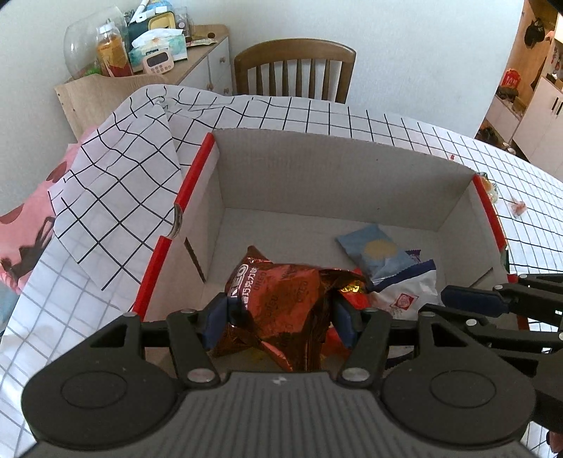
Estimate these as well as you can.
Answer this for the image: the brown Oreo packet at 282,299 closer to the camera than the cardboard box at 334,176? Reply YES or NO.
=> YES
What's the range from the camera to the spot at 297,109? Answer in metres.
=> 0.451 metres
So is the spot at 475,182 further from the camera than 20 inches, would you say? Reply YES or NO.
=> NO
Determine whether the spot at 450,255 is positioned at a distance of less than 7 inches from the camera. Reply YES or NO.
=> NO
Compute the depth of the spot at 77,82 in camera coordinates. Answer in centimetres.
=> 40.7 centimetres
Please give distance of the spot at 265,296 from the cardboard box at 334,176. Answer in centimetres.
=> 16.4 centimetres
